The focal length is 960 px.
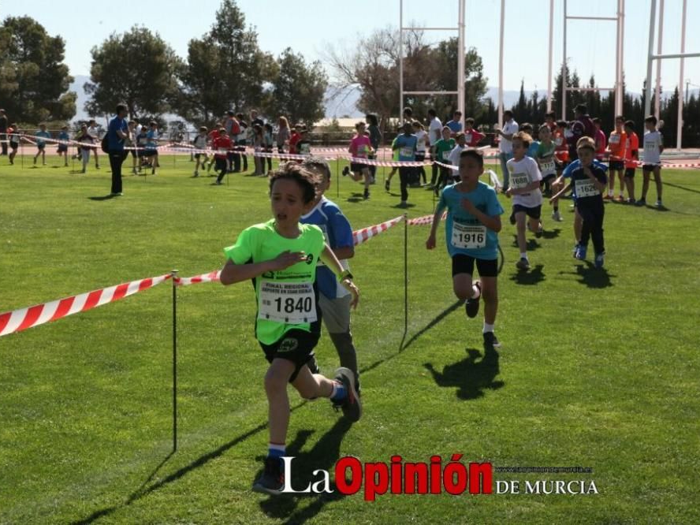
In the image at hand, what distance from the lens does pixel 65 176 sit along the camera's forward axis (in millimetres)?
32429

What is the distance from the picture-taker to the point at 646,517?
5.14 m

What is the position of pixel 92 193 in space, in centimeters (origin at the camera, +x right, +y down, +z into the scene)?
(-684, -183, 2541)

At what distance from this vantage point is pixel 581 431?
21.6 feet

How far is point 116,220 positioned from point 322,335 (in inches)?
419

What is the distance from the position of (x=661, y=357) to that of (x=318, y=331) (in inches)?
170

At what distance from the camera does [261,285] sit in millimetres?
5666

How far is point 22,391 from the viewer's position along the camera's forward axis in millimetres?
7482

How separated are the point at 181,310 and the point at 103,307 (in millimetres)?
959

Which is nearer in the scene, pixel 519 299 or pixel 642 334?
pixel 642 334

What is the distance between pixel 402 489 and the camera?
554 centimetres

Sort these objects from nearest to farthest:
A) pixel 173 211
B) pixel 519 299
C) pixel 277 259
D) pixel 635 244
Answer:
1. pixel 277 259
2. pixel 519 299
3. pixel 635 244
4. pixel 173 211

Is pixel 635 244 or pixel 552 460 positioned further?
pixel 635 244

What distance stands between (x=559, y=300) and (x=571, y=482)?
20.1 feet

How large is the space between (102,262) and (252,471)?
8757mm

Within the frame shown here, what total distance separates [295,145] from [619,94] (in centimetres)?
1550

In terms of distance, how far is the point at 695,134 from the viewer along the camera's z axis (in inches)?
2270

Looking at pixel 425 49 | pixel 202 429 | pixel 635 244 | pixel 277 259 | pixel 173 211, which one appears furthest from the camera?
pixel 425 49

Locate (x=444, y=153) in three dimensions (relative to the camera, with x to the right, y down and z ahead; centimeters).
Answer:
(274, -318, 2789)

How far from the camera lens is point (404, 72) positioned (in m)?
78.6

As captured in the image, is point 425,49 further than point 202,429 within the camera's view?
Yes

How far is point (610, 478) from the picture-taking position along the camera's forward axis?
571cm

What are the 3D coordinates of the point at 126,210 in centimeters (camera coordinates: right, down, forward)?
(-494, -116, 2114)
